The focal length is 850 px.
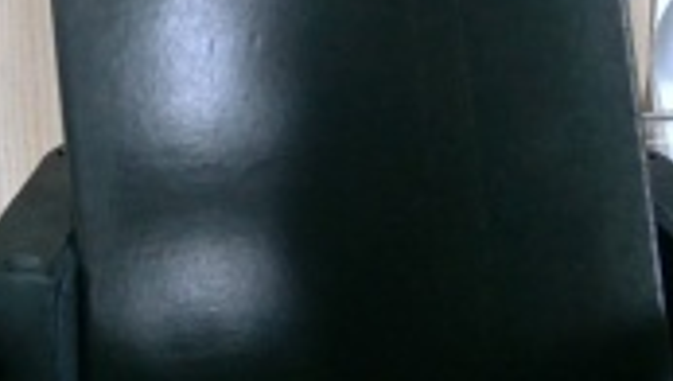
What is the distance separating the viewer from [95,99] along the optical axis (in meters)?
0.07

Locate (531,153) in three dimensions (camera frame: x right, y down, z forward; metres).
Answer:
(0.017, -0.003, 0.077)

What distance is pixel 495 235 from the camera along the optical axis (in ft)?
0.25

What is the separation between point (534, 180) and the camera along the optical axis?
77mm

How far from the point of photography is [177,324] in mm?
74

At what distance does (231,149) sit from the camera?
0.07 meters

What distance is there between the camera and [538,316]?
7.7 cm

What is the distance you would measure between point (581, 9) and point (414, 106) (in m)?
0.02

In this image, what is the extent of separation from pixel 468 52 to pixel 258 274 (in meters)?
0.03

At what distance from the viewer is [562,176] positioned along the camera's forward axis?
7.7cm

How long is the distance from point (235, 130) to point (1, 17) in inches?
7.57

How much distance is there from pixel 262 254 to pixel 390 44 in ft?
0.07

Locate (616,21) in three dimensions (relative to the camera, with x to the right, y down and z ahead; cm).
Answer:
(2.5, -1.5, 7.7)

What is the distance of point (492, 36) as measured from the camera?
0.250ft

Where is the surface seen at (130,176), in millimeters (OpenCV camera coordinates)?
(-18, -1, 74)

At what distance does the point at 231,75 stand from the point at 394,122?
0.049 feet

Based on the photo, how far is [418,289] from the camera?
2.99 inches
